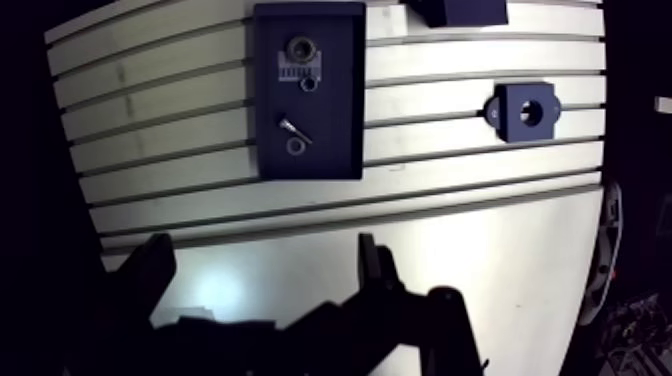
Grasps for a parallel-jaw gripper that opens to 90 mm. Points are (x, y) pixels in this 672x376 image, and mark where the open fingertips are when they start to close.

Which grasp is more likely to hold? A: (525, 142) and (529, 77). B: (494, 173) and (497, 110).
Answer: A

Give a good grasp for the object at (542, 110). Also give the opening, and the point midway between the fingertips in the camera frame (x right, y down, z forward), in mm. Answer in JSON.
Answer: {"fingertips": [[498, 143], [501, 78]], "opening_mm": 87, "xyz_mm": [218, -113, 454]}

